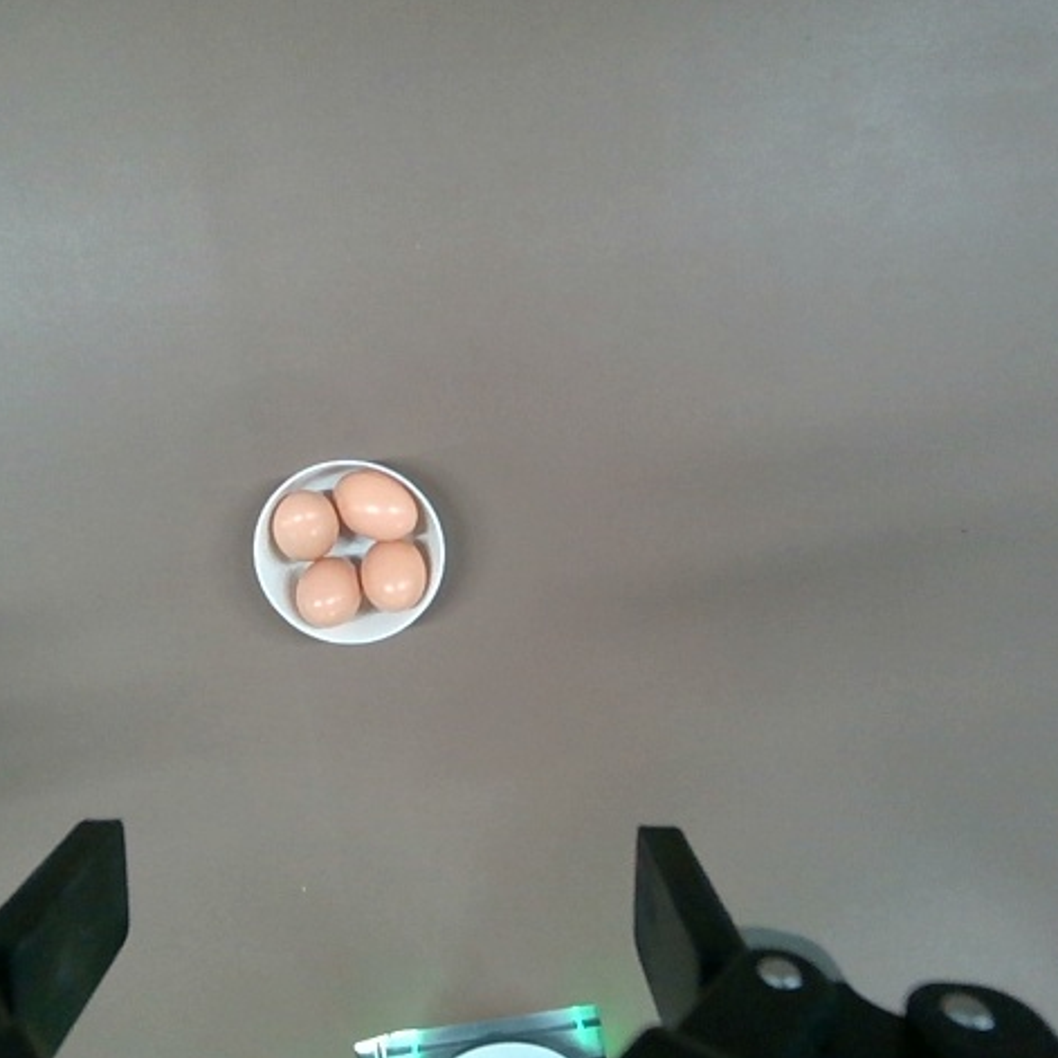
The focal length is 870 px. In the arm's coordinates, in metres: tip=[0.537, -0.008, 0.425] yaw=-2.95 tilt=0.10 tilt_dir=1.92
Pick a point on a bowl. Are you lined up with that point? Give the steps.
Bowl: at (277, 571)
Going straight down, the gripper lands at: (411, 491)
Offset right in the picture ≈ -0.087 m
Offset up in the picture ≈ -0.050 m
Picture right, in the arm's axes = (cos(yaw), sin(yaw)) = (cos(-2.95), sin(-2.95)) = (-0.982, -0.190)
Picture up, in the arm's axes = (-sin(yaw), cos(yaw)) = (0.190, -0.982)
Move = offset right · picture right + offset up · picture up = -0.087 · (-0.982, -0.190) + (-0.050) · (0.190, -0.982) = (0.076, 0.066) m
Target = tip + move = (0.537, -0.008) + (0.076, 0.066) = (0.613, 0.058) m
Distance to move = √(0.076² + 0.066²) = 0.101 m
Lined up (within 0.02 m)? 0.101 ≥ 0.02, so no
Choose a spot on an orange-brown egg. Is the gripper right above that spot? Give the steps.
Orange-brown egg: at (391, 569)
Going straight down, the gripper lands at: (411, 491)
Offset right in the picture ≈ -0.013 m
Offset up in the picture ≈ -0.046 m
Picture right, in the arm's axes = (cos(yaw), sin(yaw)) = (cos(-2.95), sin(-2.95)) = (-0.982, -0.190)
Picture up, in the arm's axes = (-sin(yaw), cos(yaw)) = (0.190, -0.982)
Move = offset right · picture right + offset up · picture up = -0.013 · (-0.982, -0.190) + (-0.046) · (0.190, -0.982) = (0.004, 0.048) m
Target = tip + move = (0.537, -0.008) + (0.004, 0.048) = (0.541, 0.040) m
Distance to move = √(0.004² + 0.048²) = 0.048 m
Lined up (within 0.02 m)? 0.048 ≥ 0.02, so no
